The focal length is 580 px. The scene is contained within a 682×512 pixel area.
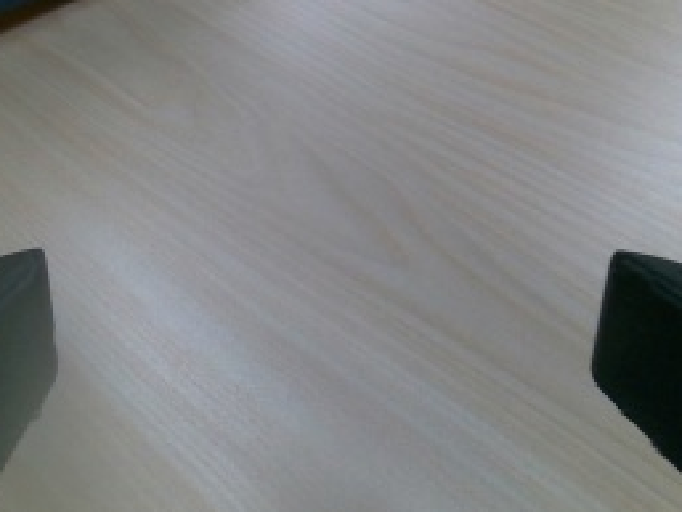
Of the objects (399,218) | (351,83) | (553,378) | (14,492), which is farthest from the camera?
(351,83)

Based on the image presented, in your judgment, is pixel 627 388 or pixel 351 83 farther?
pixel 351 83

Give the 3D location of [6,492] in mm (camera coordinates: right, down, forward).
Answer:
(-95, 67, 155)

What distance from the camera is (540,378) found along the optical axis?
7.68 inches

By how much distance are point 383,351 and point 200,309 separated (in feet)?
0.205

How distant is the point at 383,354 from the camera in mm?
192

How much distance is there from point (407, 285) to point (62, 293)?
0.393 feet

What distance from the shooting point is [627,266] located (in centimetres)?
8.6

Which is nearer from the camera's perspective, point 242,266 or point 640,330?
point 640,330

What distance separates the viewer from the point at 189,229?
0.209 metres

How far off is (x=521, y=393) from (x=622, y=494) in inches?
1.46

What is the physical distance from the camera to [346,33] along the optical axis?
0.281 metres

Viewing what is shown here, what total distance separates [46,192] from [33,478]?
0.348 ft

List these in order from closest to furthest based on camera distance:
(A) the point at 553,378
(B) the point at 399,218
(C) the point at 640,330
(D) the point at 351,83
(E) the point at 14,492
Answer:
(C) the point at 640,330 < (E) the point at 14,492 < (A) the point at 553,378 < (B) the point at 399,218 < (D) the point at 351,83

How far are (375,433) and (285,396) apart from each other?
0.096 ft

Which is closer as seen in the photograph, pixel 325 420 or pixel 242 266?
pixel 325 420

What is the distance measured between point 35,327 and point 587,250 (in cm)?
19.8

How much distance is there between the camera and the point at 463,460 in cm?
17.8

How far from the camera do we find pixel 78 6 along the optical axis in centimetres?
27.2

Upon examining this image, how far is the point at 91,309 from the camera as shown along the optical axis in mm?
187

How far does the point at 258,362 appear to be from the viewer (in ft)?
0.607

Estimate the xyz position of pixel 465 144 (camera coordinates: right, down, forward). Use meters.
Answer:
(0.051, -0.047, 0.248)

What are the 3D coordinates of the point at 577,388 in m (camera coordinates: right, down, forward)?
(0.074, 0.042, 0.195)
